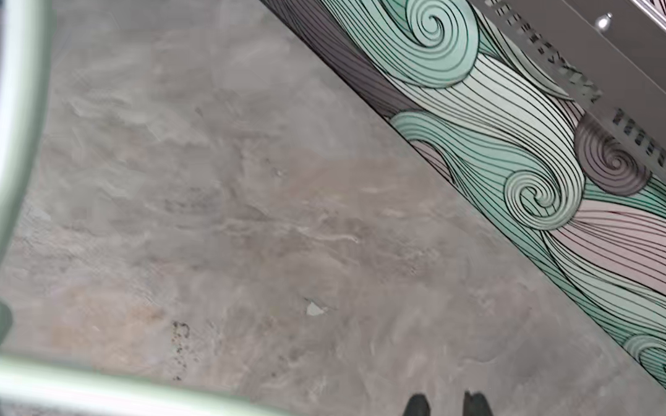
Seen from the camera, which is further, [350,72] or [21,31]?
[350,72]

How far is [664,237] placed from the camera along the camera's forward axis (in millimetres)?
500

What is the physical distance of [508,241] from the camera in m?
0.675

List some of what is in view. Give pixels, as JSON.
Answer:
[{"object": "cable", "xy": [156, 390]}]

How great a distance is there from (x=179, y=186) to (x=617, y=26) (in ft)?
1.825

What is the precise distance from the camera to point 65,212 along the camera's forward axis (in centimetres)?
55.4

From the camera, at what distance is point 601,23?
333mm

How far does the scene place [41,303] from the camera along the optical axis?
50.5 centimetres

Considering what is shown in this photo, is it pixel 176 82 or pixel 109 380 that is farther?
pixel 176 82

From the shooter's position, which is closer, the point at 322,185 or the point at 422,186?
the point at 322,185

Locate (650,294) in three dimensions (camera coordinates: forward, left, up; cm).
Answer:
(55.8, -48.7, -13.0)

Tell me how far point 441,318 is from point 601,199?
0.288 meters

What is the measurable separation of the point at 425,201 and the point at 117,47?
1.610 feet

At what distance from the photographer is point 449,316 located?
0.587 meters

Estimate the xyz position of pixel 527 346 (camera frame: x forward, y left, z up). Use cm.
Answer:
(58.8, -29.0, -19.6)

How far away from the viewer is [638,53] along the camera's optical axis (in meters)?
0.381

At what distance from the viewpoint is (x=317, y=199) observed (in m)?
0.631

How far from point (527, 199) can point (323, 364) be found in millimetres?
390
